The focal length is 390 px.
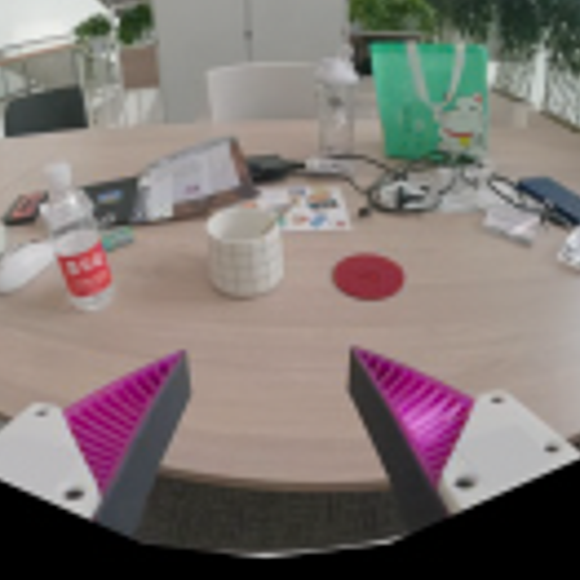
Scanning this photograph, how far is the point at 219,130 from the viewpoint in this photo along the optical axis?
3.201 ft

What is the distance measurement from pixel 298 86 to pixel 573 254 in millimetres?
929

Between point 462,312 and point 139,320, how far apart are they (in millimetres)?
366

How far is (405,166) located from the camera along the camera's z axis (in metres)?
0.754

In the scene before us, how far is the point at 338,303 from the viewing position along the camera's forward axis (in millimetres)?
438

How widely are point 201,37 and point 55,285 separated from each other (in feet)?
9.116

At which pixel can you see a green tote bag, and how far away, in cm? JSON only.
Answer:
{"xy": [413, 99], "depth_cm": 69.2}

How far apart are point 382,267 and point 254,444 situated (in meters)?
0.281

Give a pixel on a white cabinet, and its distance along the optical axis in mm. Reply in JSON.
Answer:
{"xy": [250, 15], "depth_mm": 2342}

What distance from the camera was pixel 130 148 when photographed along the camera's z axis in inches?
34.69

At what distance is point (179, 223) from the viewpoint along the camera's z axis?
0.588m

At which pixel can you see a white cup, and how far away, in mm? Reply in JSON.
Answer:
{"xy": [245, 250], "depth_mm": 409}

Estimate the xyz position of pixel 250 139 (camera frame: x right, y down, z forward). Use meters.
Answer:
(-0.098, -0.370, 0.904)

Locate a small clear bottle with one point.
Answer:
(77, 254)

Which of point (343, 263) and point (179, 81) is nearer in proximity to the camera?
point (343, 263)

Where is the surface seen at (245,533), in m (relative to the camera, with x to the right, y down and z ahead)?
(-0.102, 0.665, 0.868)

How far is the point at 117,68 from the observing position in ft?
9.106

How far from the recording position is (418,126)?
28.47 inches

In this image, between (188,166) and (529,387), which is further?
(188,166)

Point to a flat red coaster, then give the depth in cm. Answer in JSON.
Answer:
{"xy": [369, 276], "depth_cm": 47.4}

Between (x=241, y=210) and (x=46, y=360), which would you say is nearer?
(x=46, y=360)

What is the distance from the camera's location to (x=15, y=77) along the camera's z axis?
3.202 m
